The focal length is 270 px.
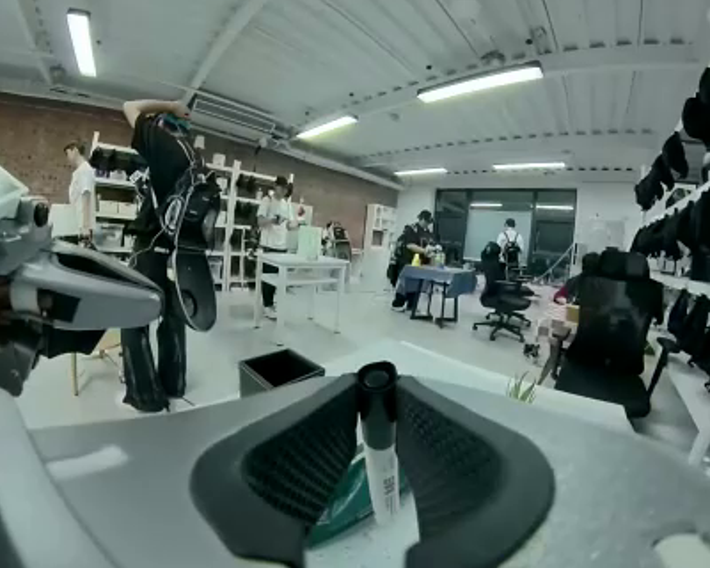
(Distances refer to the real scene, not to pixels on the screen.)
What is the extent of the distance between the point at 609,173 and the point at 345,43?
452.1 cm

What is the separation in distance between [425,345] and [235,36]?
11.154 feet

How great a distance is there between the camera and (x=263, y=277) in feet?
8.530

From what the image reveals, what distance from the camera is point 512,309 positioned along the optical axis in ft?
9.481

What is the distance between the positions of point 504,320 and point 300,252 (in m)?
3.027

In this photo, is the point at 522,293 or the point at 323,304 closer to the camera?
the point at 522,293

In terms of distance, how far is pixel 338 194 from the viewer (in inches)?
198.74

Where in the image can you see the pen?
(380,481)

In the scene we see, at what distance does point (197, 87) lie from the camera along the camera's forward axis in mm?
2508

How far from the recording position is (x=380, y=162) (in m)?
4.837

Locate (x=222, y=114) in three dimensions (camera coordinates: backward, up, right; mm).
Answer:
(-3113, 2296, -1899)

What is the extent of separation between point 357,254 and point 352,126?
2.487 meters

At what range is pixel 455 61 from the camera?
1909 millimetres

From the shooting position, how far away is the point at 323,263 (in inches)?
99.06

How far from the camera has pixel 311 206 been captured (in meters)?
4.786

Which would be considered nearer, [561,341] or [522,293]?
[561,341]

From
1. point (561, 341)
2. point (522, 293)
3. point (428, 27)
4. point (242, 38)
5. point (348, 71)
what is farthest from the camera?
point (522, 293)

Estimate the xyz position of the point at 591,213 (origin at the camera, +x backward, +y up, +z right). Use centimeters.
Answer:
(-339.8, 106.0, 393.9)
